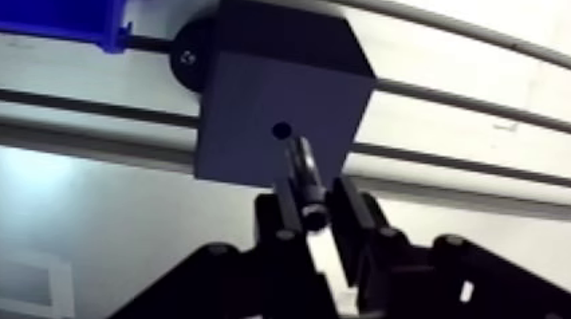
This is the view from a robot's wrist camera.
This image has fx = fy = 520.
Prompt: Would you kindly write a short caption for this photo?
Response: A robotic gripper holds a shiny metal pin near a hole in a dark block.

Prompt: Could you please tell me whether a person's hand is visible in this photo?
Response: No, there isn't a person's hand in view.

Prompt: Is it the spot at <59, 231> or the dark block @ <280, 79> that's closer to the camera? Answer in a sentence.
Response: Measured from the camera, the closer of the spot at <59, 231> and the dark block @ <280, 79> is the dark block @ <280, 79>.

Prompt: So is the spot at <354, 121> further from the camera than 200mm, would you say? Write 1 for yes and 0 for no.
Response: 1

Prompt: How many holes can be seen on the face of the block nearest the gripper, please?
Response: Just one hole.

